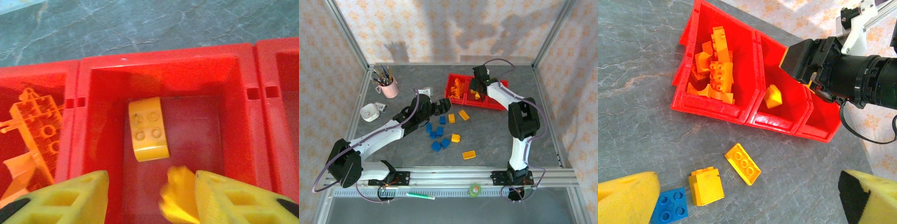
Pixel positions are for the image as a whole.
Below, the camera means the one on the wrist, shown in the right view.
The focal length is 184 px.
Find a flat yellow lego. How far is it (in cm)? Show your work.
Location: (743, 164)
Endpoints: (731, 149), (755, 179)
Size in pixels = sqrt((755 - 731)^2 + (179 - 149)^2) = 38 px
True size ≈ 6.5 cm
Depth = focal length * true size / size in pixels = 184 * 6.5 / 38 = 31.5 cm
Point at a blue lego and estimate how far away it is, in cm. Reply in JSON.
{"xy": [670, 211], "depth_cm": 19.5}
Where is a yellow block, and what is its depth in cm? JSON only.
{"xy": [706, 186], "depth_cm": 23.4}
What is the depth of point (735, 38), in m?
0.353
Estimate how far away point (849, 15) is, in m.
0.252
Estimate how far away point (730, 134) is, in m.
0.323
